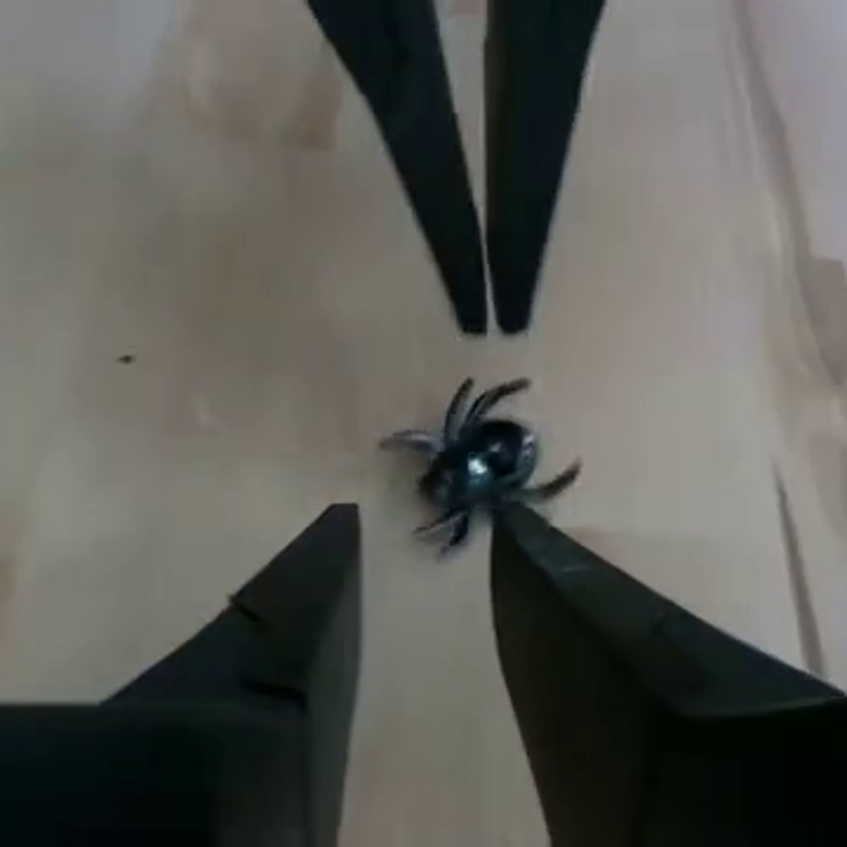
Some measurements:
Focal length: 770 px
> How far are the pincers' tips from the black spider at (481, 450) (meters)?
About 0.030 meters
